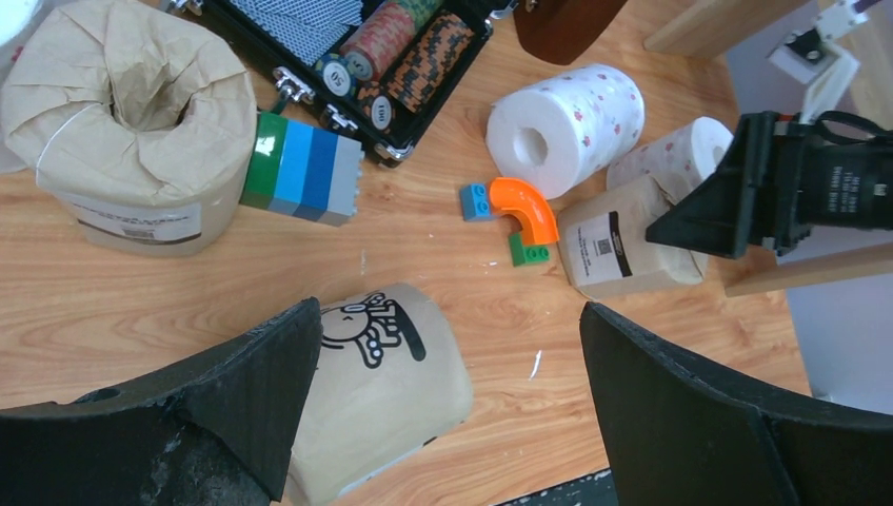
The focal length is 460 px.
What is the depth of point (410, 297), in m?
0.29
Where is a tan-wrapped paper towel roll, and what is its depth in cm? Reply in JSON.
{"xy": [129, 121], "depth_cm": 22.9}
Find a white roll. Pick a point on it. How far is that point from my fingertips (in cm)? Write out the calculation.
Where the fingertips would meet: at (450, 310), depth ~ 14.9 cm
White roll: at (566, 125), depth ~ 39.0 cm
Forward = object depth - fingertip depth = 39.0 - 14.9 = 24.1 cm
Right of the fingertips ~ 9.7 cm
Down from the fingertips ~ -13.0 cm
Straight-line distance = sqrt(forward**2 + right**2 + down**2) = sqrt(24.1**2 + 9.7**2 + (-13.0)**2) = 29.0 cm
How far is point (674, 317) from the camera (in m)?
0.57
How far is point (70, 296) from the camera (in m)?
0.27
